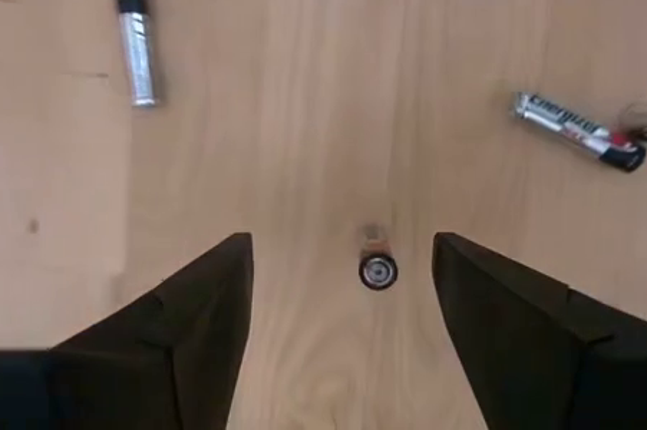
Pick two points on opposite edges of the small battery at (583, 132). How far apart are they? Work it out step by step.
Real span ≈ 4.2 cm
Edge pixels: (515, 99), (642, 162)
Span in the image = √((642 − 515)² + (162 − 99)²) = 142 px
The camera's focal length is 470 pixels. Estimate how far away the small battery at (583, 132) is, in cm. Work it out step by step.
Depth = focal length × real span / span in the image = 470 × 4.2 / 142 = 13.9 cm
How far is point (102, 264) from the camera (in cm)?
17.0
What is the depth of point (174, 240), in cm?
16.7
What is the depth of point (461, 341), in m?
0.093
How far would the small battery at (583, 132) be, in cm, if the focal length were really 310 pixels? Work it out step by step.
Depth = focal length × real span / span in the image = 310 × 4.2 / 142 = 9.2 cm
